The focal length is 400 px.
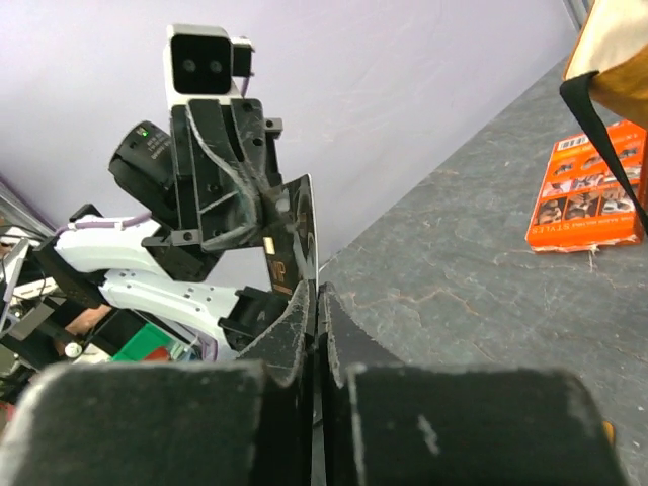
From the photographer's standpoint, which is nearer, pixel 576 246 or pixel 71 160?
pixel 576 246

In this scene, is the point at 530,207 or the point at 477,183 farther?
the point at 477,183

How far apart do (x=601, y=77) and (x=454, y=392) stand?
304mm

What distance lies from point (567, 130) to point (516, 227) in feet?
0.61

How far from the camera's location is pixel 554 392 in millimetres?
33

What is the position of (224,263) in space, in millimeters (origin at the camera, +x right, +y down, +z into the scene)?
(-204, 40, 825)

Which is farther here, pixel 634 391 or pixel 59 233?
pixel 59 233

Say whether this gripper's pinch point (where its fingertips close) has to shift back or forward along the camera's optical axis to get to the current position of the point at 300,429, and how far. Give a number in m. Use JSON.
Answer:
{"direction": "back", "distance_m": 0.095}

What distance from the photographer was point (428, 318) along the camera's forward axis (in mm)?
488

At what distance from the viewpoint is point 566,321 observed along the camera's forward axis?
36.5cm

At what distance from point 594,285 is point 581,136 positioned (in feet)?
0.72

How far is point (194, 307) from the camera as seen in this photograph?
0.50 metres

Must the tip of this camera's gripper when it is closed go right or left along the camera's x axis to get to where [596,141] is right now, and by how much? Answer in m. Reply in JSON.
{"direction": "right", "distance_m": 0.199}

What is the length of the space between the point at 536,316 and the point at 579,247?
0.276 ft

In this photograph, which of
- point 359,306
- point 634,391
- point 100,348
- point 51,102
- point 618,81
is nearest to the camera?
point 618,81

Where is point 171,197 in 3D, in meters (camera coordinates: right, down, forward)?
(-0.130, -0.040, 0.340)

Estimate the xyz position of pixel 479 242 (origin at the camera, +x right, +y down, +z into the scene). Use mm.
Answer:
(207, -3, 520)

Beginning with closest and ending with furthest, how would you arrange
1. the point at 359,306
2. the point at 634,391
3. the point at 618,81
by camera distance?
the point at 618,81 → the point at 634,391 → the point at 359,306

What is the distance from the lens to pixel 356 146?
2.528ft

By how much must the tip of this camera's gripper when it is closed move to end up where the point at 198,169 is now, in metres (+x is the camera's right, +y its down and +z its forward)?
(-0.077, -0.066, 0.106)

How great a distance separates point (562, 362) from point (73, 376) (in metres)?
0.40

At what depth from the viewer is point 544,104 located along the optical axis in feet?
2.11

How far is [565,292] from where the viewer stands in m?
0.39

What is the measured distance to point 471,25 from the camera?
720 millimetres

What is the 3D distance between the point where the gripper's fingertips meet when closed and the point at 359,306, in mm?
463

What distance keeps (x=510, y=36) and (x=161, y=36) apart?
0.63 meters

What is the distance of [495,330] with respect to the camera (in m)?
0.41
